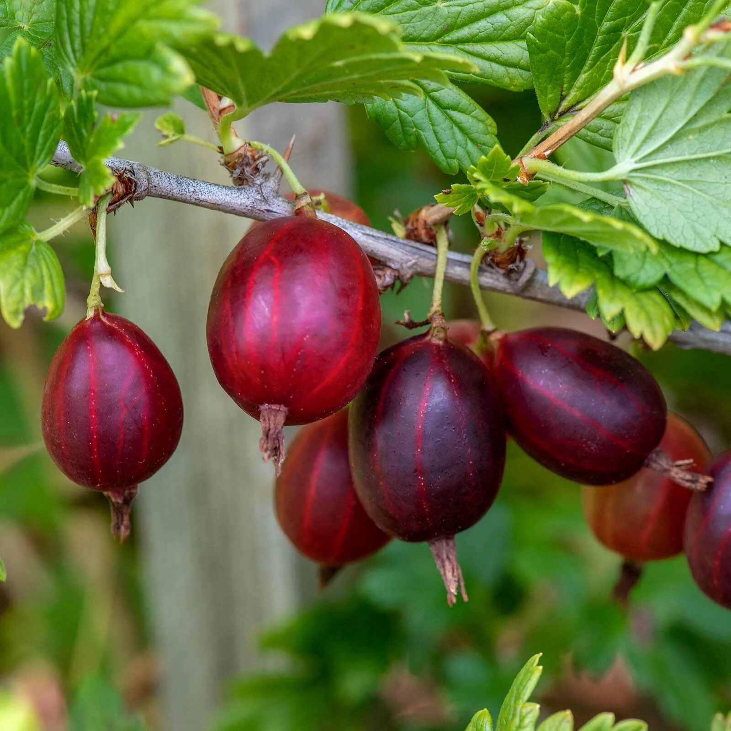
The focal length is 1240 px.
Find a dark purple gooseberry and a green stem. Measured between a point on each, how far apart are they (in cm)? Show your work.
Dark purple gooseberry: pixel (427, 444), depth ≈ 13.6 cm
Green stem: pixel (99, 259), depth ≈ 13.4 cm
Difference across the image ≈ 4.1 cm
Depth difference = 13.6 − 13.4 = 0.2 cm
Total distance = √(difference across the image² + depth difference²) = √(4.1² + 0.2²) = 4.1 cm
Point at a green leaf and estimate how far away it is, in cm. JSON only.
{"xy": [319, 64], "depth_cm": 12.2}
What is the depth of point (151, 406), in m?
0.133
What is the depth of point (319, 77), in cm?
12.6
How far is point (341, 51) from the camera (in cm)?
12.0
